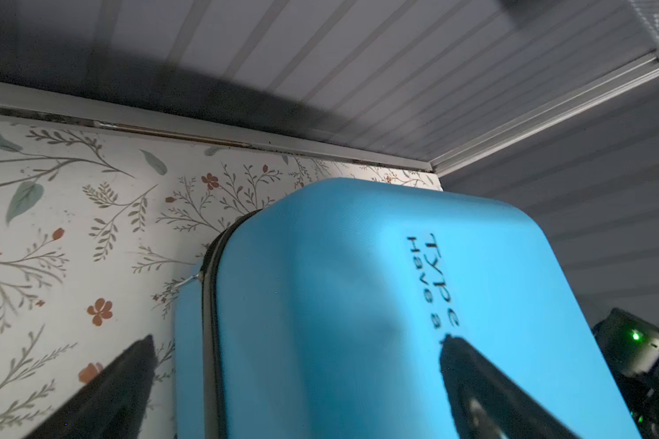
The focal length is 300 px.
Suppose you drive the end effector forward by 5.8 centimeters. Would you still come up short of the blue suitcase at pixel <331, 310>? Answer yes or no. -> No
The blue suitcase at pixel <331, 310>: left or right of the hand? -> Compared with the jaws, the blue suitcase at pixel <331, 310> is off to the right.
